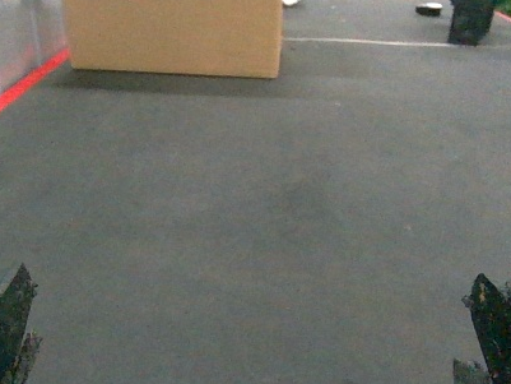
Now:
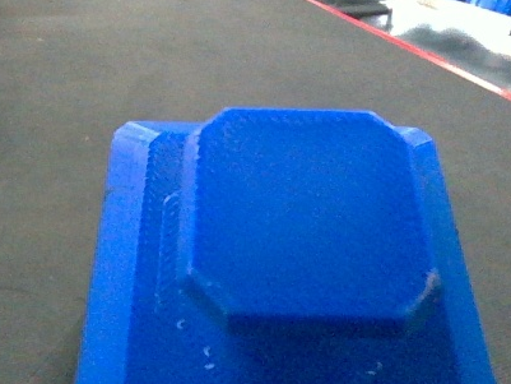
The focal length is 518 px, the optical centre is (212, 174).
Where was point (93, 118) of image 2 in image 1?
[408, 203]
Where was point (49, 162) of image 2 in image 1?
[374, 248]
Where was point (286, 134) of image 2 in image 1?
moved
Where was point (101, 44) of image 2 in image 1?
[399, 115]
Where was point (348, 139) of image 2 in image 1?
moved
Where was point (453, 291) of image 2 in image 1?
out of view
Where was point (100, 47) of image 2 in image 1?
[398, 119]
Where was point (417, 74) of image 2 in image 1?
out of view
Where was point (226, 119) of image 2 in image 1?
moved
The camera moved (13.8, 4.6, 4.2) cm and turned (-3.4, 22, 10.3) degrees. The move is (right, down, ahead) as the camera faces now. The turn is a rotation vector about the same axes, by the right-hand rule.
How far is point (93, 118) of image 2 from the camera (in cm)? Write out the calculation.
In image 1: (408, 203)
Lens distortion: small
With the camera's turn undone = (408, 203) rotated by (3.4, -22, -10.3) degrees = (201, 155)
Shift in x = 201 - 93 = 108 px
Pixels from centre = 201 - 212 = -11 px
Depth = (focal length * move right - pixels from centre * move ahead) / shift = (518 * 13.8 - (-11) * 4.2) / 108 = (7148.4 - (-46.2)) / 108 = 7194.6 / 108 = 66.6 cm
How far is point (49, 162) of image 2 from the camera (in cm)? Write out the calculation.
In image 1: (374, 248)
Lens distortion: small
With the camera's turn undone = (374, 248) rotated by (3.4, -22, -10.3) degrees = (178, 203)
Shift in x = 178 - 49 = 129 px
Pixels from centre = 178 - 212 = -34 px
Depth = (focal length * move right - pixels from centre * move ahead) / shift = (518 * 13.8 - (-34) * 4.2) / 129 = (7148.4 - (-142.8)) / 129 = 7291.2 / 129 = 56.5 cm
